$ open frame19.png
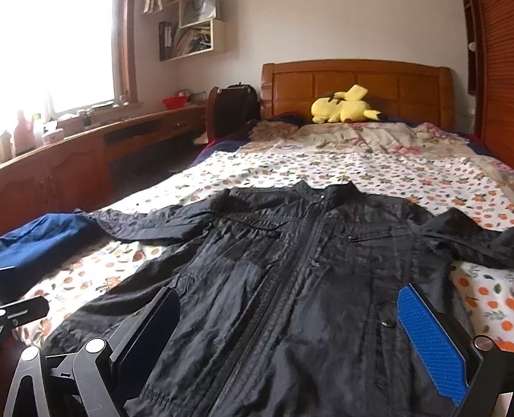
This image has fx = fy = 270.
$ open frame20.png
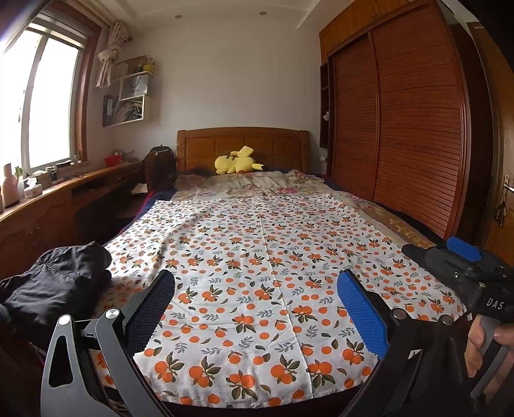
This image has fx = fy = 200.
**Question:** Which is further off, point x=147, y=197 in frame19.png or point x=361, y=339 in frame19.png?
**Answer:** Point x=147, y=197 in frame19.png is deeper.

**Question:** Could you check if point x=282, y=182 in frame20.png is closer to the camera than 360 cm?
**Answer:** Yes

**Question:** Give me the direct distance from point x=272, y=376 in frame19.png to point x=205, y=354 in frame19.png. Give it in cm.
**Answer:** Close to 8.2 cm.

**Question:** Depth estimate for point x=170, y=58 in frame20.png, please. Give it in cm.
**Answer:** 160.0 cm from the camera.

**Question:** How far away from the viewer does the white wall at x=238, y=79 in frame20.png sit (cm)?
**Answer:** Roughly 184.2 cm from the viewpoint.

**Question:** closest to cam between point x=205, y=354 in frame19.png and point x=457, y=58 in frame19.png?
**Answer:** Point x=205, y=354 in frame19.png is closest.

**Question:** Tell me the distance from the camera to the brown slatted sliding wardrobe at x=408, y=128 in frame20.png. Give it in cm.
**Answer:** It's about 79.9 cm away.

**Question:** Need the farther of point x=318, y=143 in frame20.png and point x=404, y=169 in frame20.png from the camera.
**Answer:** point x=318, y=143 in frame20.png

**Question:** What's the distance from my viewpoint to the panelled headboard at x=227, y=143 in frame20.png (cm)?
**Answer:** Somewhere near 200.0 cm.

